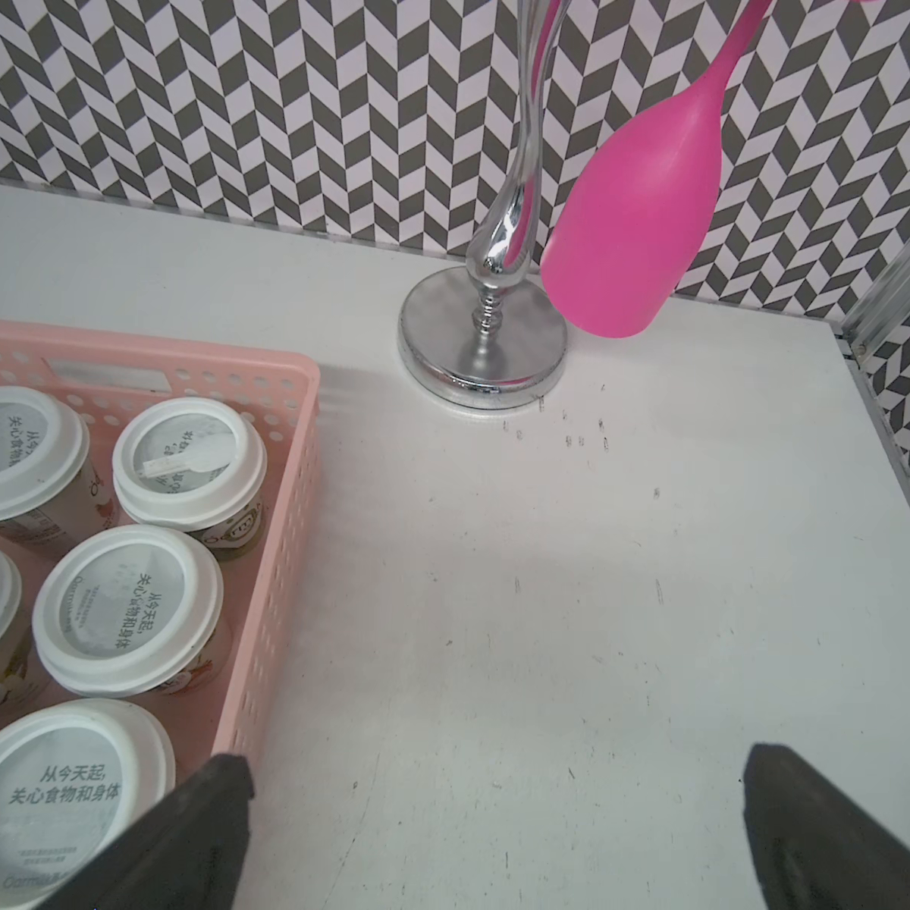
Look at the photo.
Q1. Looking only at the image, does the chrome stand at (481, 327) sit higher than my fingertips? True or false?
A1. true

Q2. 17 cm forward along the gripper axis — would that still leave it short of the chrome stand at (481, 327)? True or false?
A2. true

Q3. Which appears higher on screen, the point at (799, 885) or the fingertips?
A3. the fingertips

